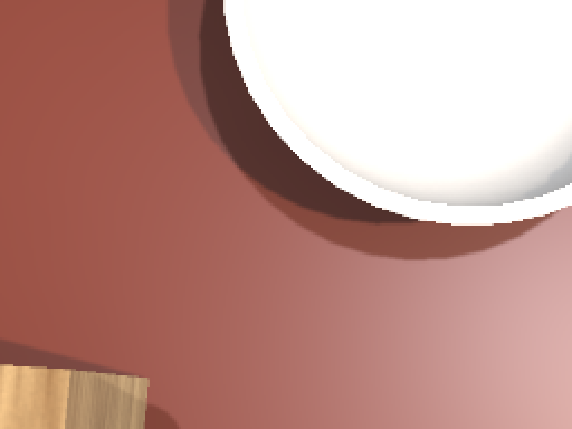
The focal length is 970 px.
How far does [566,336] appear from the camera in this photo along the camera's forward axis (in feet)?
0.577

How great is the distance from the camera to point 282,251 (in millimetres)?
182

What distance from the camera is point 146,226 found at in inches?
7.28

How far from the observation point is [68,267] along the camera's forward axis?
185 millimetres

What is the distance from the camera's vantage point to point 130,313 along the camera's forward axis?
182 millimetres
